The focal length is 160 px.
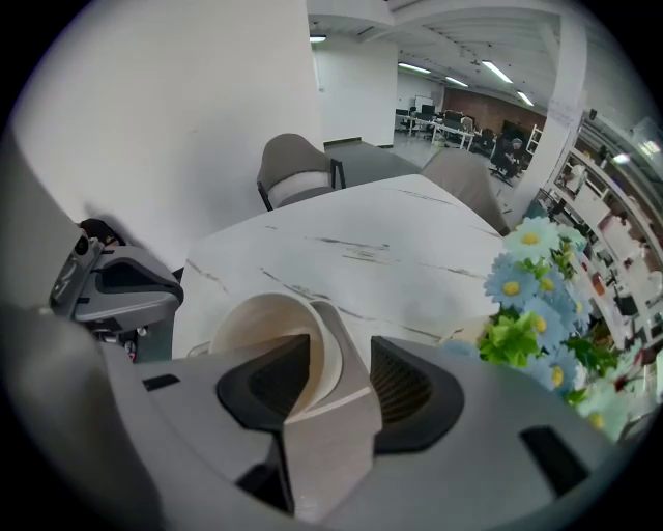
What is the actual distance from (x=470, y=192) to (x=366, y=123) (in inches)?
153.23

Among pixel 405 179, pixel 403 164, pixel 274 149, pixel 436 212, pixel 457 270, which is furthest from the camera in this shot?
pixel 403 164

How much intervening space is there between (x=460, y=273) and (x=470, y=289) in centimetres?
3.2

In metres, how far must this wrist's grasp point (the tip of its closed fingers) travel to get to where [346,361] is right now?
0.08

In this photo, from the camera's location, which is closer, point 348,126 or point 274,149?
point 274,149

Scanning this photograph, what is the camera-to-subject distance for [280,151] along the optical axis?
0.85 meters

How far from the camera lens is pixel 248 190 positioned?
38.63 inches

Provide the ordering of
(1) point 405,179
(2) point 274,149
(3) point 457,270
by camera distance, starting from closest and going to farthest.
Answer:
(3) point 457,270 → (1) point 405,179 → (2) point 274,149

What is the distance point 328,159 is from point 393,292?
1.00 metres

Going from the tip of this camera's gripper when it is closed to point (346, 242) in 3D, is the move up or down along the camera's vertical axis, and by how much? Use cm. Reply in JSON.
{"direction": "up", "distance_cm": 8.3}

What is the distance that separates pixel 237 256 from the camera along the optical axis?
0.919ft

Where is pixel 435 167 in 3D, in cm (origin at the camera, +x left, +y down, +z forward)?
(-43.7, -39.8, 55.1)

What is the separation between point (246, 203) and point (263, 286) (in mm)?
1086

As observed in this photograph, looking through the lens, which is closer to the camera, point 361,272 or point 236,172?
point 361,272

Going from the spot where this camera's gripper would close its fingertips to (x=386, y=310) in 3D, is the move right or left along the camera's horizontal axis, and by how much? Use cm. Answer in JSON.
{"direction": "right", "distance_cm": 7.6}

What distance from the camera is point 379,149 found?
3018 mm

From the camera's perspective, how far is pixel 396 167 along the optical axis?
2.41 metres

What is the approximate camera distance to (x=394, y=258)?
9.67 inches

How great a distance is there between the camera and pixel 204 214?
947mm

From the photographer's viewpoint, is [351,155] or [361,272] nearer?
[361,272]

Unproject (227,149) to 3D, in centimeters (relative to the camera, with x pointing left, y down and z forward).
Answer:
(67.2, -68.0, 73.5)

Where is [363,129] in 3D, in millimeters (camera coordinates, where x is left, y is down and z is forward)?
(-682, -3178, 3126)

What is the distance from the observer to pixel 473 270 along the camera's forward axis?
215 millimetres

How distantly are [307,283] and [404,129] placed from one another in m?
7.20

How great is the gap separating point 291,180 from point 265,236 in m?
0.91

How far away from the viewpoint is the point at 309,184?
3.623 ft

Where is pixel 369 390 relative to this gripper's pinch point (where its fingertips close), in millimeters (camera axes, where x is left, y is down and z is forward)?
(-43, 86, 27)
